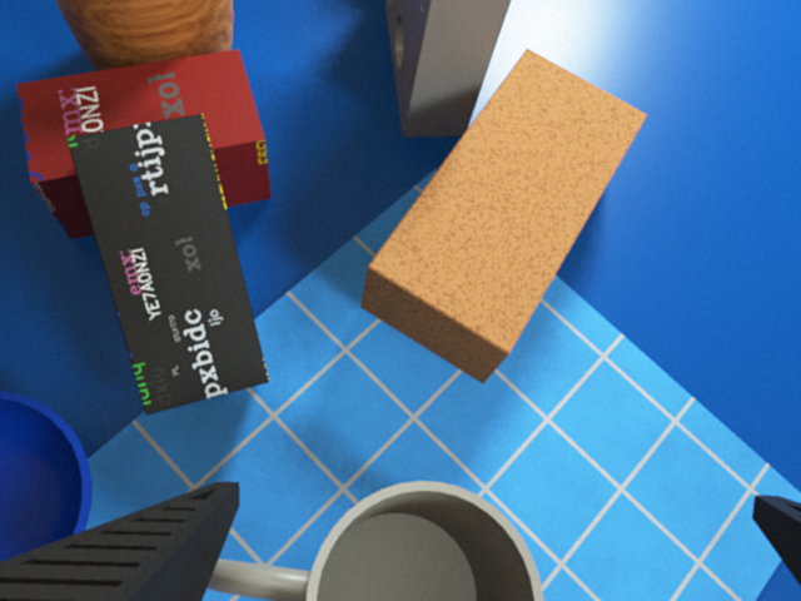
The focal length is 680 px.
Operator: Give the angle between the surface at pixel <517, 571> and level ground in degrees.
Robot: 90°
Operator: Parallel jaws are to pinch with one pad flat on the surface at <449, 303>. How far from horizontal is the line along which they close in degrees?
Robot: 90°
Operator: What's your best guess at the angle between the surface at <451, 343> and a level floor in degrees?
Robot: 90°
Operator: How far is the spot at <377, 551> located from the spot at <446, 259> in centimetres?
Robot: 12.6 cm
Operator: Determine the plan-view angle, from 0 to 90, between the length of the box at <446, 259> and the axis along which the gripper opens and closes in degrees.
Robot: 60°
